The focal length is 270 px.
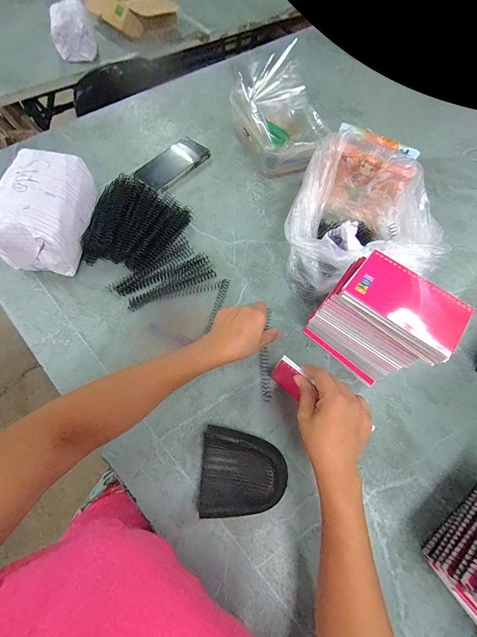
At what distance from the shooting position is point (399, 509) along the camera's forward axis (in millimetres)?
351

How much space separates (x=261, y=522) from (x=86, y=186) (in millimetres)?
559

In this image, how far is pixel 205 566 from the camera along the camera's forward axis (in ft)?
1.043

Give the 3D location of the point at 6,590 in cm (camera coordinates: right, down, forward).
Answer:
(-13.8, 16.1, 16.3)

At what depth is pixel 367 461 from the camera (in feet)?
1.231

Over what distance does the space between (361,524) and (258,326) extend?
238 millimetres

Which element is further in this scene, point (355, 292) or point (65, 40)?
point (65, 40)

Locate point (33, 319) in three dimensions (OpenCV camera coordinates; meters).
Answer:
(-0.329, 0.001, 0.442)

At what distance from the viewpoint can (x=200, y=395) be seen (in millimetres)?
401

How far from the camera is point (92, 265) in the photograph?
0.474 meters

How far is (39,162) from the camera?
43.0 cm

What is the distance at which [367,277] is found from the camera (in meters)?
0.329

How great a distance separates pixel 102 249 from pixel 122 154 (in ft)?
0.979

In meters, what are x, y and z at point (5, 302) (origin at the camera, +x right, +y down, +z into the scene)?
(-0.386, -0.027, 0.455)

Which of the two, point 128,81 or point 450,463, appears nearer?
point 450,463

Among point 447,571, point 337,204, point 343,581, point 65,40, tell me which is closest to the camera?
point 343,581

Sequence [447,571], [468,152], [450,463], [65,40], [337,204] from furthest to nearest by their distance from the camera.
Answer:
[65,40], [468,152], [337,204], [450,463], [447,571]

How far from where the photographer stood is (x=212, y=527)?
0.336 metres

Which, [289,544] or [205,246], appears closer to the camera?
[289,544]

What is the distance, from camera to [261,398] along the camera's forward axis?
0.400 m

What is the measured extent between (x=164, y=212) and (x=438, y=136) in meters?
0.756

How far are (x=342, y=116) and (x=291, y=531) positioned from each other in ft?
2.947

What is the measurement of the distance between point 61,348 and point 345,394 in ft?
1.334
